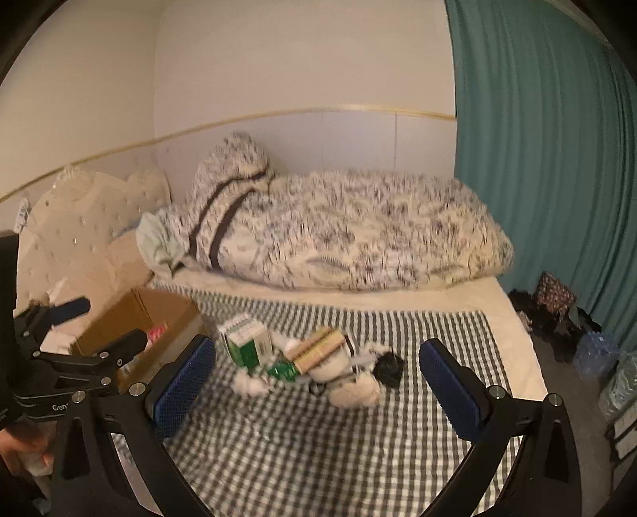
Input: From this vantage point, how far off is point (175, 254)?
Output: Looks like 813 mm.
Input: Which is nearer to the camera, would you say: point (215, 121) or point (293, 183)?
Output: The closer one is point (293, 183).
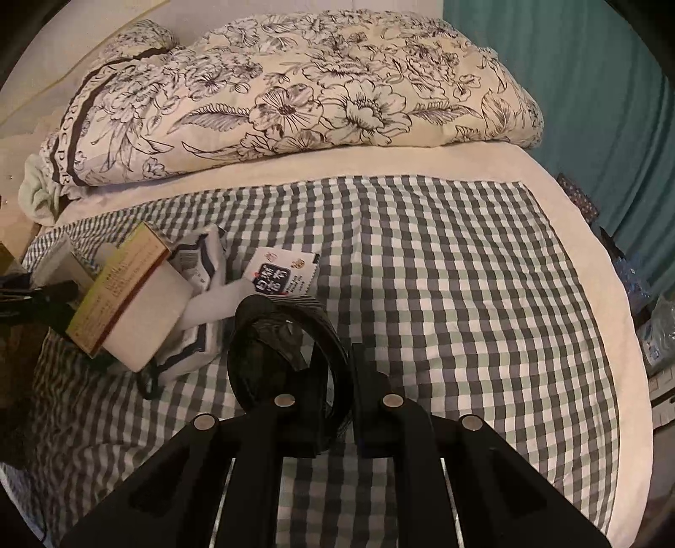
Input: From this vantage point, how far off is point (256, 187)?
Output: Looks like 301 mm.
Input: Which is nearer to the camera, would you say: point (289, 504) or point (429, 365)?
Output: The closer one is point (289, 504).
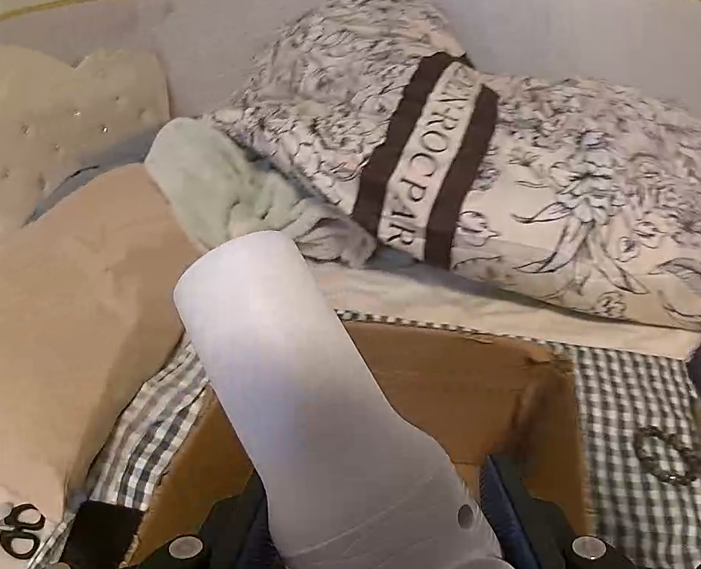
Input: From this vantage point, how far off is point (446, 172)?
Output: Looks like 541 mm.
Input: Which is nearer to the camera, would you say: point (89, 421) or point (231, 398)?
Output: The closer one is point (231, 398).
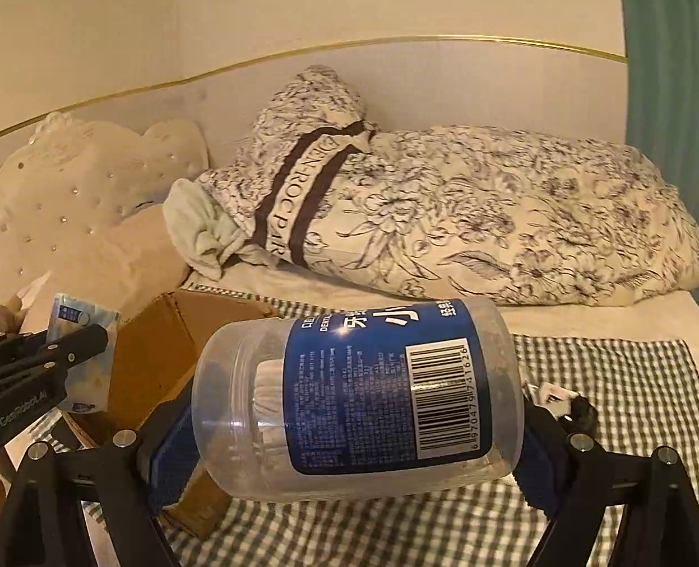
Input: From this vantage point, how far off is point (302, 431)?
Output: Looks like 80 mm.
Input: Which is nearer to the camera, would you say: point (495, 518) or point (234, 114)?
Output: The closer one is point (495, 518).
